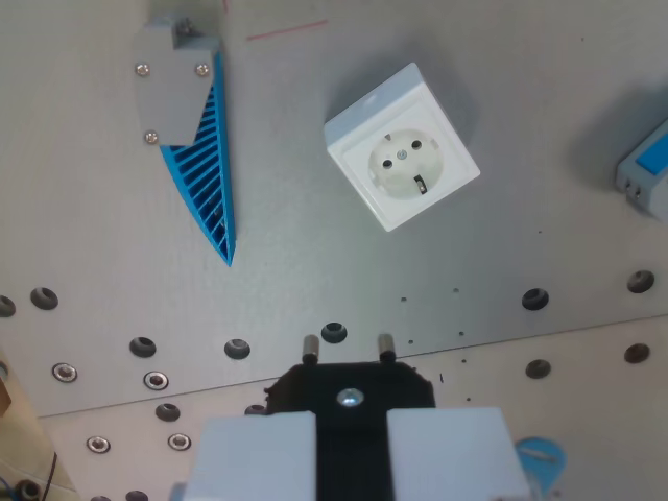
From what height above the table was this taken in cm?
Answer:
36.8
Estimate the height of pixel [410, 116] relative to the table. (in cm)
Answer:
5.0
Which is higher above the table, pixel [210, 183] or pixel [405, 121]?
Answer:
pixel [405, 121]
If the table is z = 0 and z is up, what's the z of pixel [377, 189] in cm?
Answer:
5.1
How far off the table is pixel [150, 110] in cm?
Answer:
4.0
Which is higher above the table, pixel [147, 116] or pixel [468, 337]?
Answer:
pixel [147, 116]
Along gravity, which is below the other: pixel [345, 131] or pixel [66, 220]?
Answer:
pixel [66, 220]
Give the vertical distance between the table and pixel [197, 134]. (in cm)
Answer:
3.1
